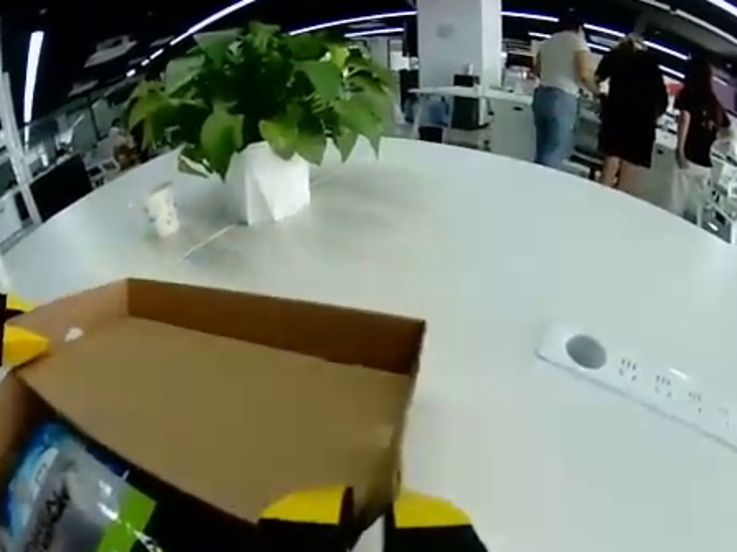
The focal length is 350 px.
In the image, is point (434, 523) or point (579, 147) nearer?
point (434, 523)

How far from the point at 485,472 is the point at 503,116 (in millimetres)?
3099

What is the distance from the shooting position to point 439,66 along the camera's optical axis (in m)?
4.515

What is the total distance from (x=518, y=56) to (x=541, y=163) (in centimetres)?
405.7

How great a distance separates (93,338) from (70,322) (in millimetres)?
30

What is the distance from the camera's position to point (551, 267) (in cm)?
37.3

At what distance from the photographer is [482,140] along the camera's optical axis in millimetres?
4004

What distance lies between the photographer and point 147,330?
10.46 inches

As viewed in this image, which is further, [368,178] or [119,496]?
[368,178]

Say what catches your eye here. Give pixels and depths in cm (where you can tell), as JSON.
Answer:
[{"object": "white socket strip", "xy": [655, 379], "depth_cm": 22.6}, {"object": "pouch", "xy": [94, 536]}, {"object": "lid", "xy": [218, 404], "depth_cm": 17.0}]

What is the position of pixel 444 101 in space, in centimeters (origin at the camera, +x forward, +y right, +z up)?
(388.4, 93.2, 221.0)

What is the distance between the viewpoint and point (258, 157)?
1.405 feet

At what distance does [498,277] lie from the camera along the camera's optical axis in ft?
1.182

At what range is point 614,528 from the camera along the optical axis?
0.135 metres

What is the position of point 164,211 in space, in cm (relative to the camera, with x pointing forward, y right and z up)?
(49.6, -33.3, 11.7)

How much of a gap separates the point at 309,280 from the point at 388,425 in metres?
0.234

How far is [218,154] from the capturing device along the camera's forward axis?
326 millimetres

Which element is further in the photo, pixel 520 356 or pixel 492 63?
pixel 492 63
